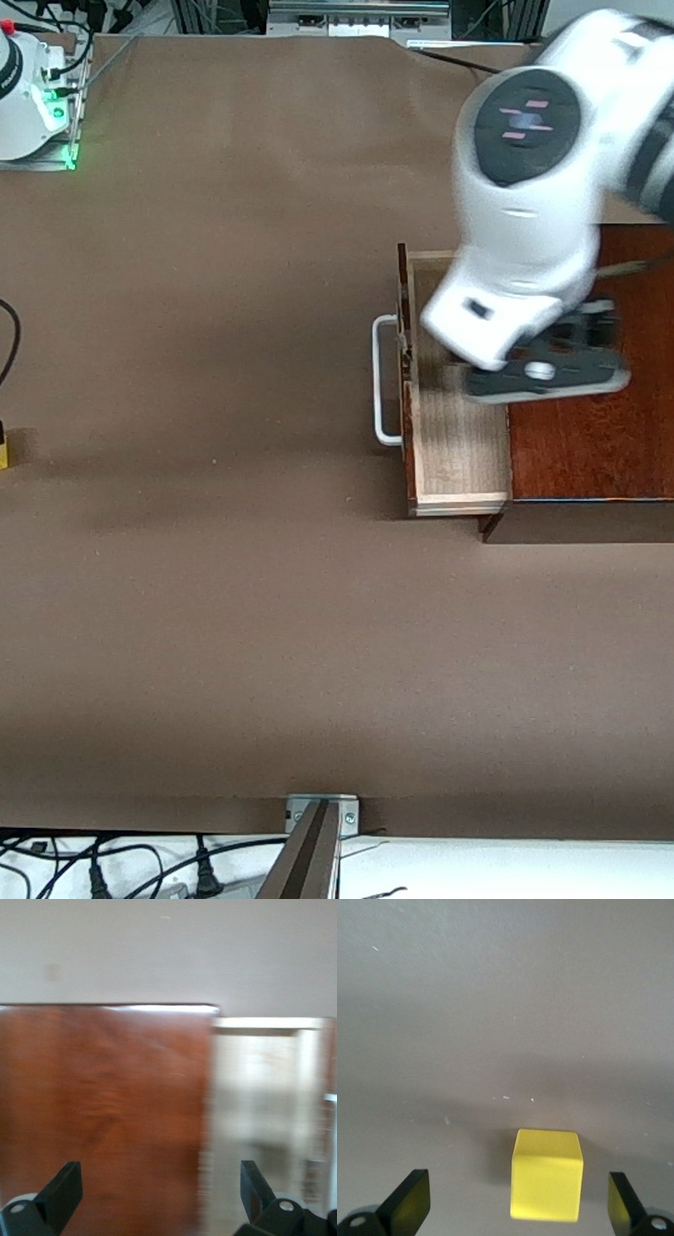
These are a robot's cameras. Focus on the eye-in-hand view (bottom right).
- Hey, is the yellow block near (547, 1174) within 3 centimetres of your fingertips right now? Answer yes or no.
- no
